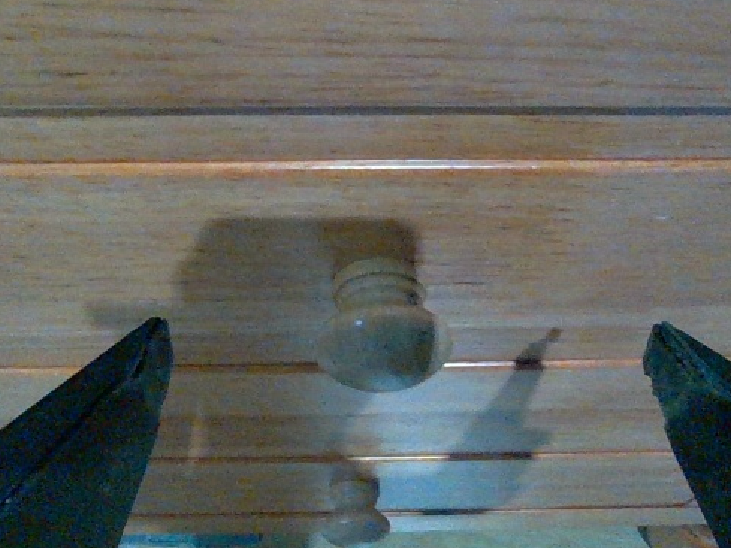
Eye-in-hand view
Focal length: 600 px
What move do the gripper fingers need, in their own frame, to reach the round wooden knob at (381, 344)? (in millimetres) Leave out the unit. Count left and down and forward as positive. 4, 0, 0
